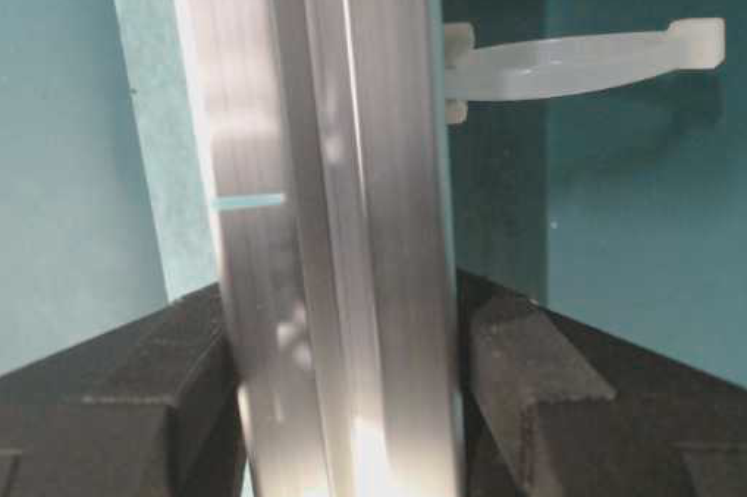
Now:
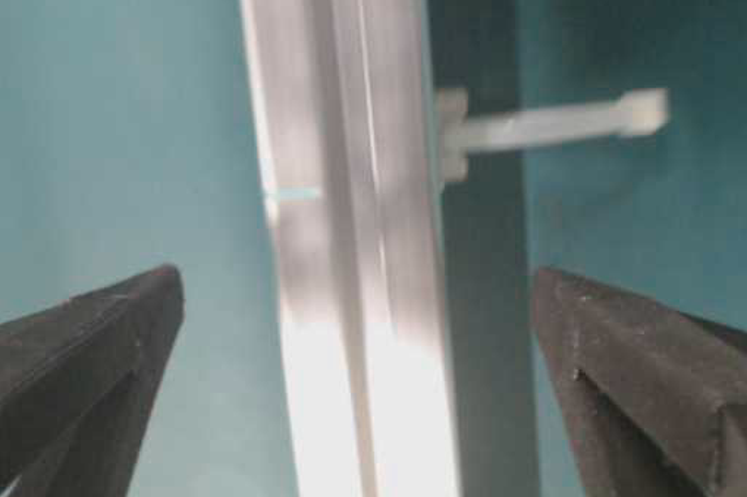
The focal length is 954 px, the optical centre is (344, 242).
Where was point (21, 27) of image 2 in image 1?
out of view
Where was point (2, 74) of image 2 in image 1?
out of view
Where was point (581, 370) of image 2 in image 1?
on the gripper
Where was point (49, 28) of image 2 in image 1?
out of view
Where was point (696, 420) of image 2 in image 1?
on the gripper
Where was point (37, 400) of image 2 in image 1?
on the gripper
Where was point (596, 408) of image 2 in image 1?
on the gripper
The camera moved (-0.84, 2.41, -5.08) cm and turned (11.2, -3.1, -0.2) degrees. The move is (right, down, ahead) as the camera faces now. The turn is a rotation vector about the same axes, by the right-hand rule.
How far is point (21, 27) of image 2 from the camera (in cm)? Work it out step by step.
Same point in image 1: out of view, so can't triangulate
Depth by eye ≈ 22.4 cm
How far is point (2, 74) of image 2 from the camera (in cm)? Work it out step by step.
Same point in image 1: out of view, so can't triangulate
Depth by eye ≈ 22.6 cm
